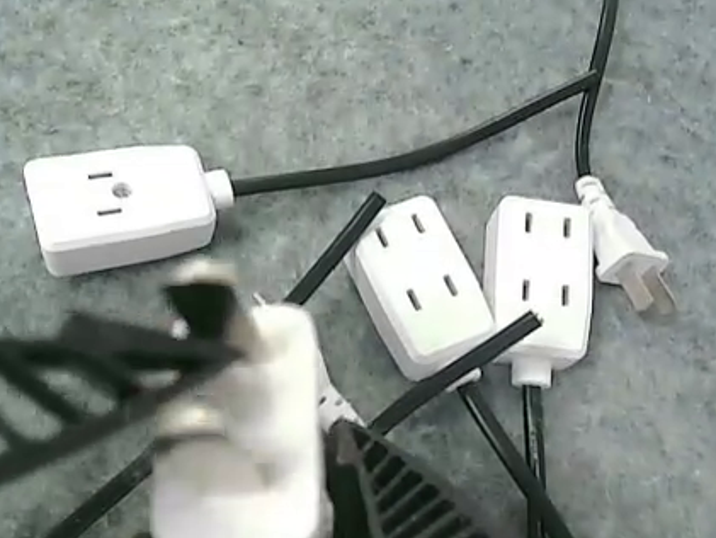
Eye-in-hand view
The white single-socket outlet block located at [125, 210] lies at roughly 0.22 meters from the camera.
The actual distance between the white single-socket outlet block located at [125, 210] and point [48, 213] is close to 0.02 meters.
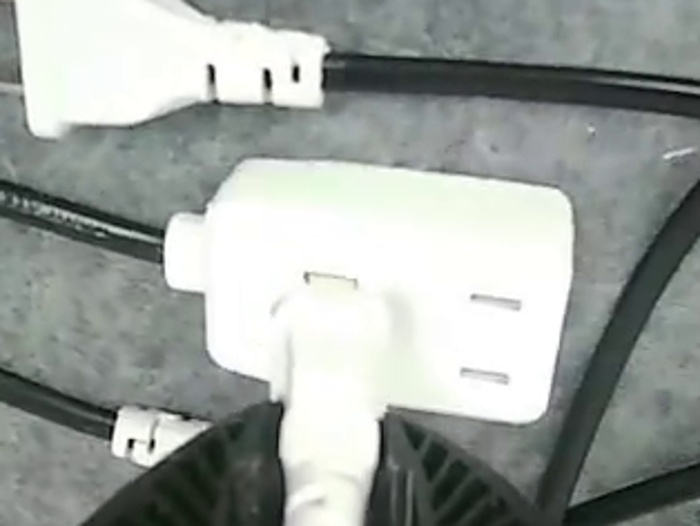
The white two-prong plug located at [331, 371] lies at roughly 0.13 meters from the camera.
The actual distance between the white two-prong plug located at [331, 371] and the white rectangular outlet socket block located at [426, 281] is close to 0.02 meters.
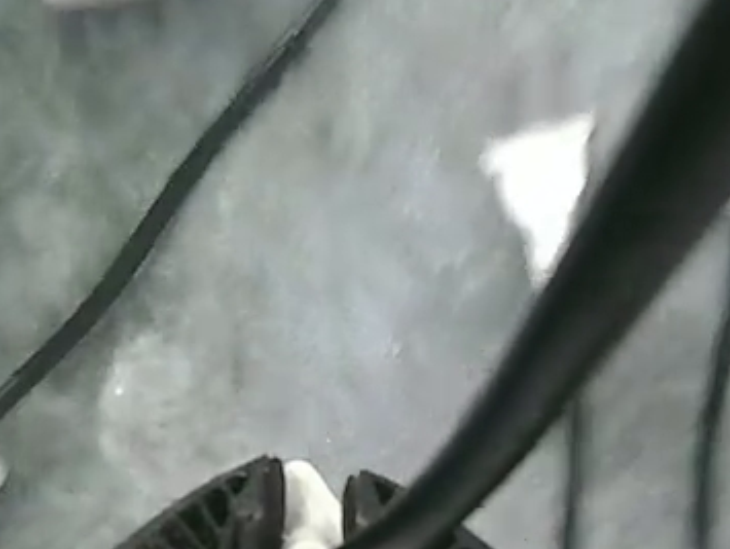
The plug located at [303, 525] lies at roughly 0.13 meters from the camera.
The actual distance between point [564, 38] and the plug located at [303, 525] is close to 0.14 meters.
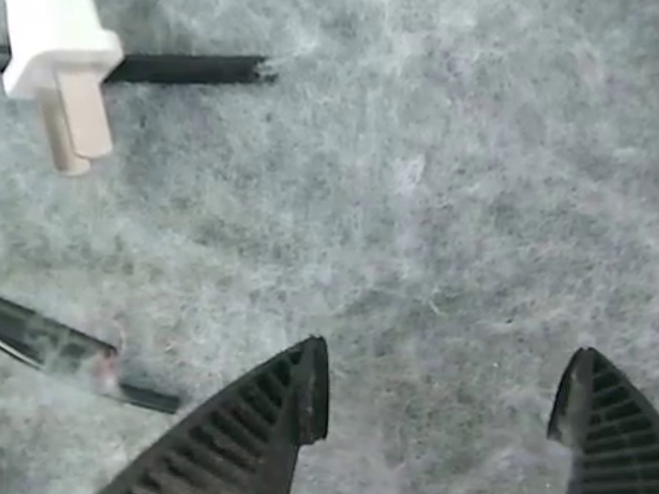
The loose plug located at [54, 25] lies at roughly 0.11 meters from the camera.
The actual distance between the loose plug located at [54, 25] and point [349, 317] is close to 0.08 meters.
